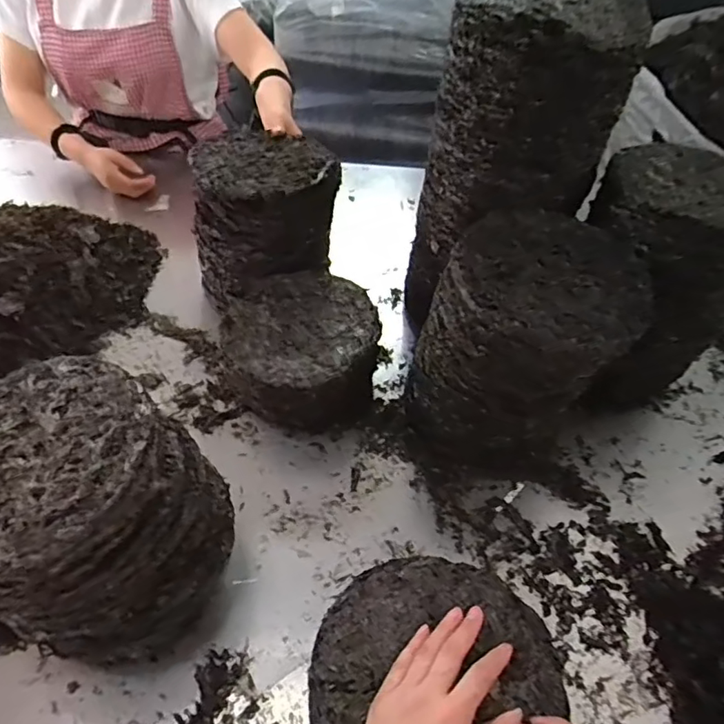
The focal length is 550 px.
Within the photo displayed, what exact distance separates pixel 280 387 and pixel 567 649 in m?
0.409

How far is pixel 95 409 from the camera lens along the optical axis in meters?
0.455

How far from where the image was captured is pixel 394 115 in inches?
58.98

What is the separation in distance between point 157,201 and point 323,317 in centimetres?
55.9

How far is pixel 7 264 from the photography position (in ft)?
2.716

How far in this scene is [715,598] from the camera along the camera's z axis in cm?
57.9

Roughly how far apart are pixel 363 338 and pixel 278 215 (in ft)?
0.629

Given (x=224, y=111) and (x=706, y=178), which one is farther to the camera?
(x=224, y=111)

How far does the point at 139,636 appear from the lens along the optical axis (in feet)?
1.593

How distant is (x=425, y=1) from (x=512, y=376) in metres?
1.345

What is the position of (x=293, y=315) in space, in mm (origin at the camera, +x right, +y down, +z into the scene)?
(-89, -61, 715)

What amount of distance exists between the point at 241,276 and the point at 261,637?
1.523 ft

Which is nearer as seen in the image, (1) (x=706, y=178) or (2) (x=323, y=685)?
(2) (x=323, y=685)

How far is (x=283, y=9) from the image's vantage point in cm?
151.3

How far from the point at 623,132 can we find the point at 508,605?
1110mm

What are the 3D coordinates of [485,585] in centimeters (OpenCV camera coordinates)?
(10.8, 19.5, 48.0)

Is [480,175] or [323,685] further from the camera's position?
[480,175]

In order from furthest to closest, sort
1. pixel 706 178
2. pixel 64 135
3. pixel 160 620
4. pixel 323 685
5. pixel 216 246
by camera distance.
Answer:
1. pixel 64 135
2. pixel 216 246
3. pixel 706 178
4. pixel 160 620
5. pixel 323 685

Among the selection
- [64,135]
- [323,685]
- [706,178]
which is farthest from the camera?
[64,135]

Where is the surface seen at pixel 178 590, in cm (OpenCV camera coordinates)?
(-17.0, 21.2, 50.9)

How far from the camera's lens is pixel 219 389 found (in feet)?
2.539

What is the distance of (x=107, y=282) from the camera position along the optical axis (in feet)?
2.893

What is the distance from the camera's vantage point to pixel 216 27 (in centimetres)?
100.5
